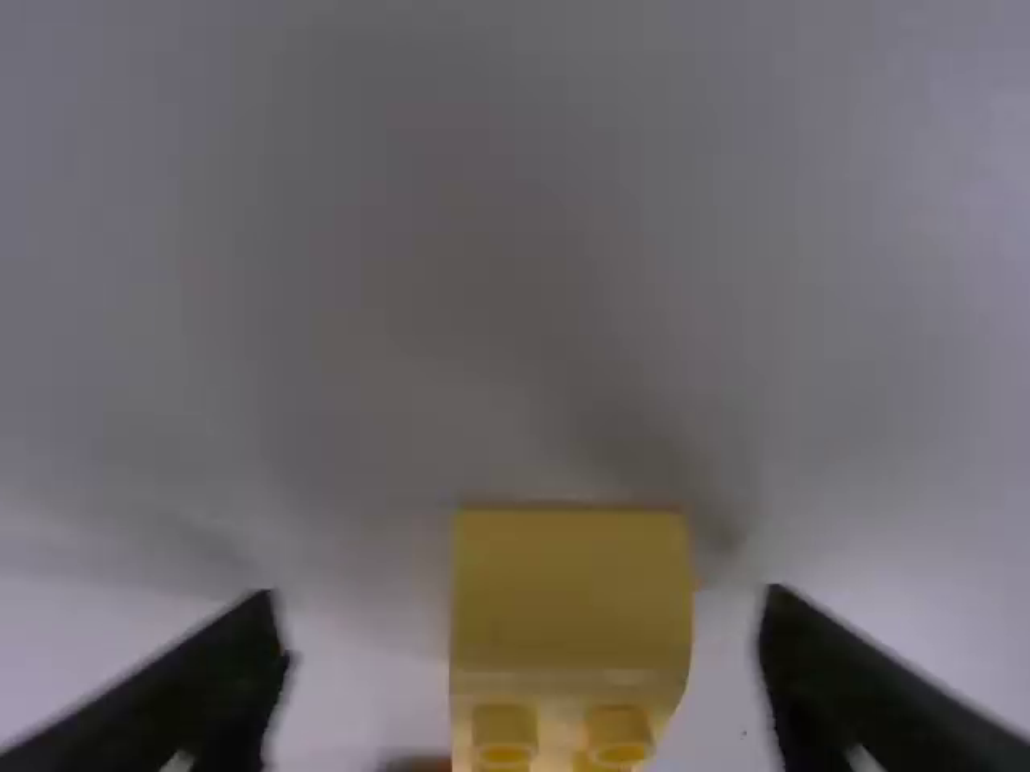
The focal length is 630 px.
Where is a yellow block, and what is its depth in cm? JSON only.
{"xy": [572, 603], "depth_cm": 8.2}
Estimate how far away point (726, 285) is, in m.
0.063
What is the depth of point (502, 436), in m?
0.078
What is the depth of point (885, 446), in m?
0.080
